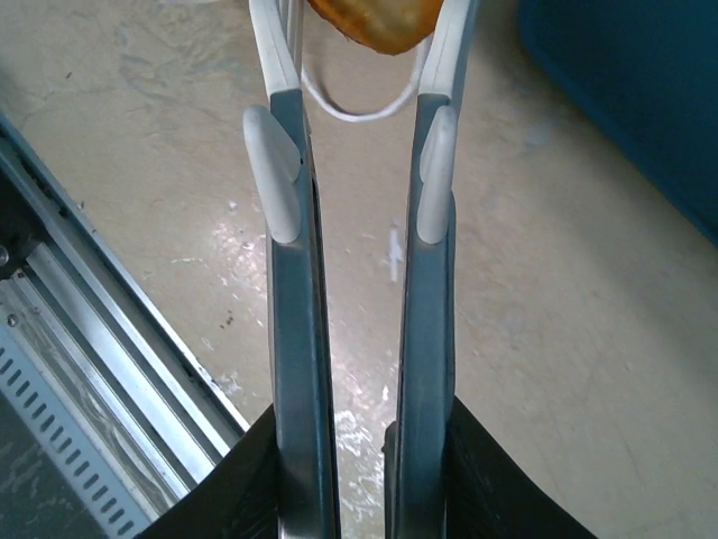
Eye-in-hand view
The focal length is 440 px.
From the tips of the fingers, how far forward along the approach axis is the metal rail at pixel (101, 370)?
Something like 174 millimetres.

how far sideways is the metal rail at pixel (101, 370) from the tool tip
About 192 millimetres left, I think.

